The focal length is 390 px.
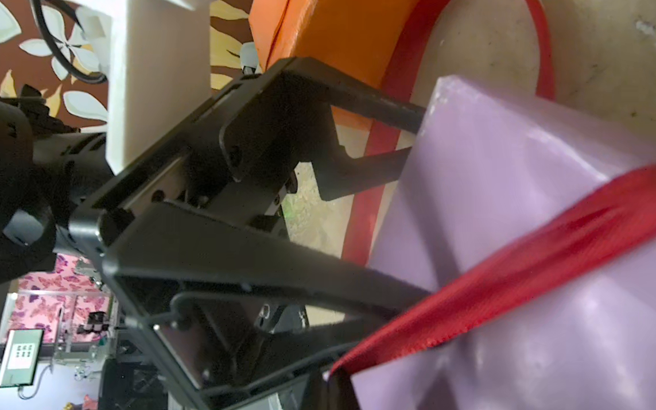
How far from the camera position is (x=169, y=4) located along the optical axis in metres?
0.11

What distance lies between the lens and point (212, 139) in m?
0.13

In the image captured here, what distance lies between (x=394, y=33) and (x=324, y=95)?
88mm

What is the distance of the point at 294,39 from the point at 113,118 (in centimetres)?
12.4

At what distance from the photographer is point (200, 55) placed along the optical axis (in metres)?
0.14

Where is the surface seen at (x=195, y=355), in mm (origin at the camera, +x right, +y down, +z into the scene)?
(-38, 40, 115)

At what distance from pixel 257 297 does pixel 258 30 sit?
23.2cm

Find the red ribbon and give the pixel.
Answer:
(581, 239)

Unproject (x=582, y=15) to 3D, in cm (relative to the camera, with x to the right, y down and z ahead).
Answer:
(10.1, -7.1, 15.0)

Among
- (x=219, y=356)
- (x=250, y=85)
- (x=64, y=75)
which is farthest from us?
(x=64, y=75)

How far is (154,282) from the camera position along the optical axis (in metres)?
0.10

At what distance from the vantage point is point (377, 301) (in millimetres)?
95

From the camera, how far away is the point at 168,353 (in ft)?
0.36

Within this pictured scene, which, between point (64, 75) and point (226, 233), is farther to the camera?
point (64, 75)

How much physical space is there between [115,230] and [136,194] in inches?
0.45

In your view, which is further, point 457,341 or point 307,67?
point 307,67

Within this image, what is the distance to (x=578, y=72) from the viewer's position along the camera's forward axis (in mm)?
149

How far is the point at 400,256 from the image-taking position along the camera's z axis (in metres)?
0.12
